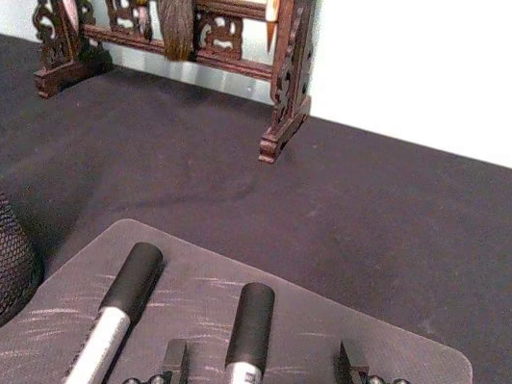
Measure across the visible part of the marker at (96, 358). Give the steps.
True size ≈ 1.5 cm
Edge pixels: (80, 350), (109, 365)
Size in pixels = sqrt((109 - 80)^2 + (365 - 350)^2) = 33 px
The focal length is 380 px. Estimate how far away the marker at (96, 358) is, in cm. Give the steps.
Distance from the camera = focal length * true size / size in pixels = 380 * 1.5 / 33 = 17.3 cm
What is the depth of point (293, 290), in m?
0.223
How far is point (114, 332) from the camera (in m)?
0.182
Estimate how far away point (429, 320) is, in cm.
21.1
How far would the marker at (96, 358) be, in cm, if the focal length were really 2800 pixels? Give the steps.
Distance from the camera = focal length * true size / size in pixels = 2800 * 1.5 / 33 = 127.3 cm
